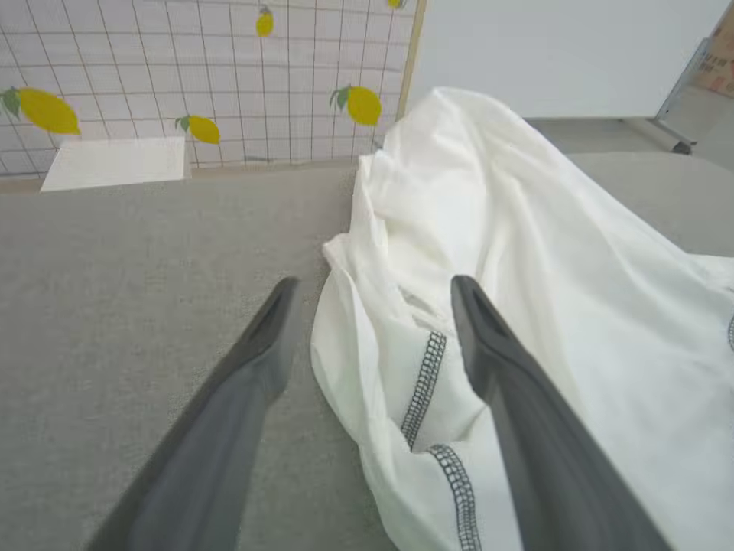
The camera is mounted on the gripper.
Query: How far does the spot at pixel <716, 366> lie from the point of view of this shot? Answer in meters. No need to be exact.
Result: 0.24
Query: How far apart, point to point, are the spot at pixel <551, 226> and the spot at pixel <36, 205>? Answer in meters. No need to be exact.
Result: 0.39
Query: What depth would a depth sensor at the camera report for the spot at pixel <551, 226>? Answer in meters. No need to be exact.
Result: 0.28
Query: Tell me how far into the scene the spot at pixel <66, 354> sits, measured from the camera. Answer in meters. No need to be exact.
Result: 0.19
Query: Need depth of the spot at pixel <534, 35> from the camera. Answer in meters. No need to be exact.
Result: 1.01
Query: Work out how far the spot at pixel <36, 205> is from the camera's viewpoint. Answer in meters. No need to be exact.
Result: 0.27
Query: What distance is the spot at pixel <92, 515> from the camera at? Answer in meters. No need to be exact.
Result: 0.14
